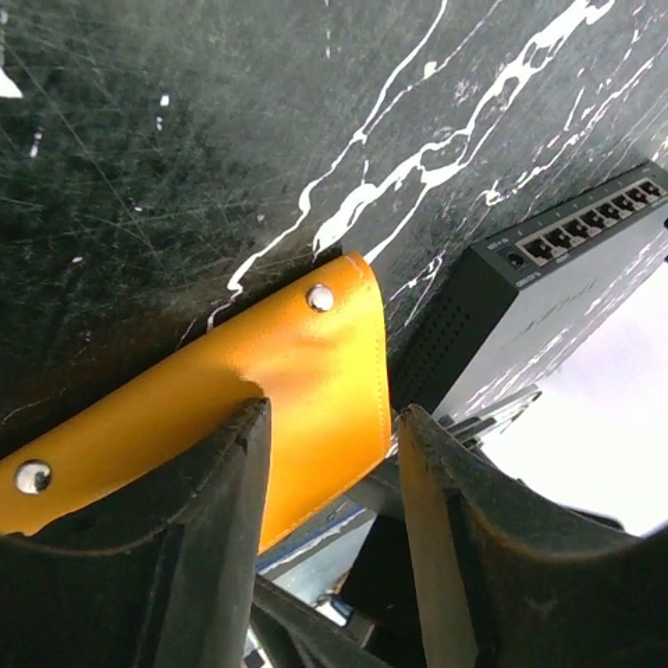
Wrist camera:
Prompt: How much does the wrist need to advance for the fingertips to be even with the orange cover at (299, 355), in meters? Tell me briefly.
Response: The orange cover is 0.010 m ahead.

